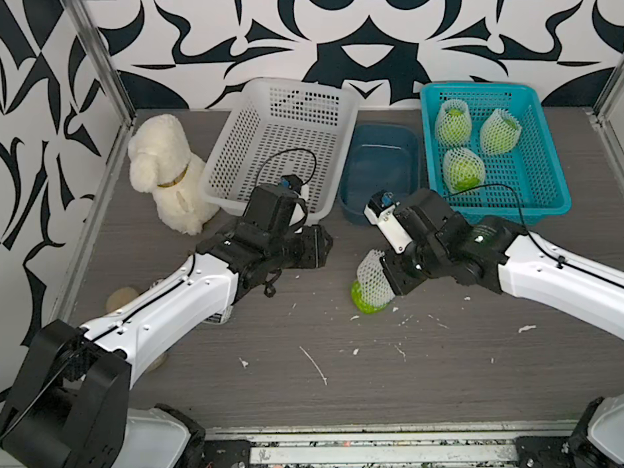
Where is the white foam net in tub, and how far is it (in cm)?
(500, 133), 109.7 cm
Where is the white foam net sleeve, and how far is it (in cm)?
(454, 124), 110.3 cm
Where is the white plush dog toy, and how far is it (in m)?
(160, 163), 0.888 m
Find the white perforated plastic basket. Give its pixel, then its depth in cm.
(300, 132), 117.4 cm
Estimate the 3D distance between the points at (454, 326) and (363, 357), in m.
0.17
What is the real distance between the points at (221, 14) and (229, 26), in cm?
3.0
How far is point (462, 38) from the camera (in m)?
1.11
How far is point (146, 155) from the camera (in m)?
0.89
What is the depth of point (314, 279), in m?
0.96
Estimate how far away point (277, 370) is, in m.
0.86
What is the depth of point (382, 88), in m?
1.22
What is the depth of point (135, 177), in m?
0.88
